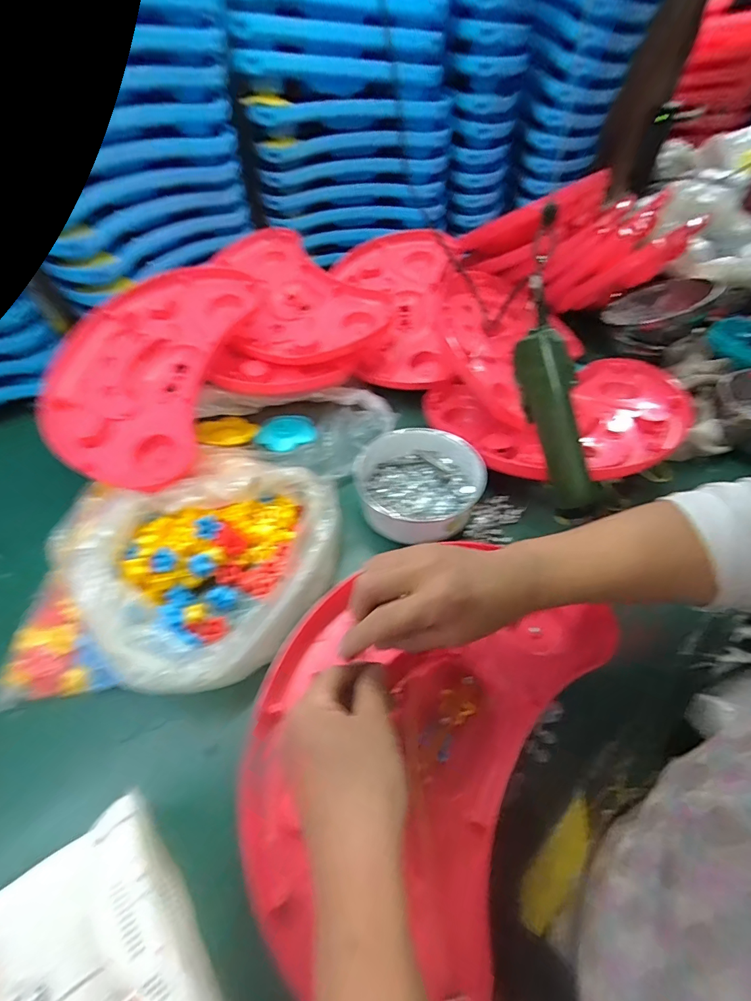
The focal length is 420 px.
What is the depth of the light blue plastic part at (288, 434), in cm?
60.5
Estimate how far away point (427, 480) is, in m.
0.484
